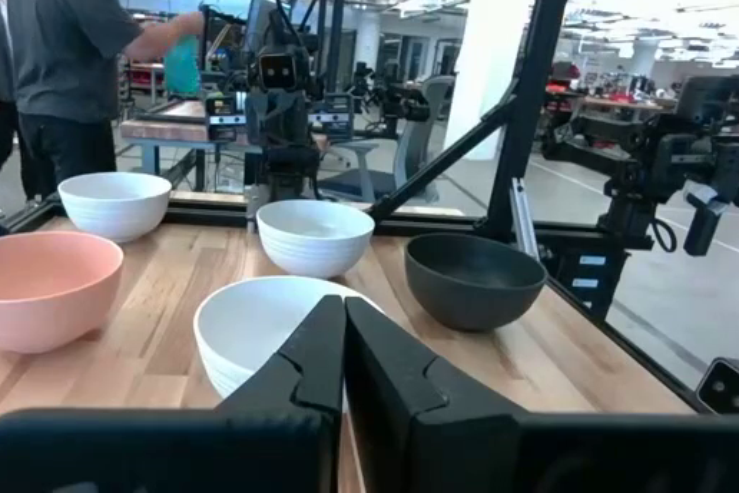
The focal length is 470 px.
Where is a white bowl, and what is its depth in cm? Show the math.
Location: (115, 201)
Edges: (65, 207), (166, 207)
Span in pixels = 166 - 65 = 101 px
Real span ≈ 13.0 cm
Depth = focal length × real span / span in pixels = 470 × 13.0 / 101 = 60.5 cm
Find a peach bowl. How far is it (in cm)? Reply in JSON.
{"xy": [26, 285], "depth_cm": 47.0}
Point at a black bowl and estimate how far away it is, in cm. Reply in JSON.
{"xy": [453, 261], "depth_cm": 58.0}
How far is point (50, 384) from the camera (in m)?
0.377
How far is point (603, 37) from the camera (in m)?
3.849
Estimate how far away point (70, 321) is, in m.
0.385
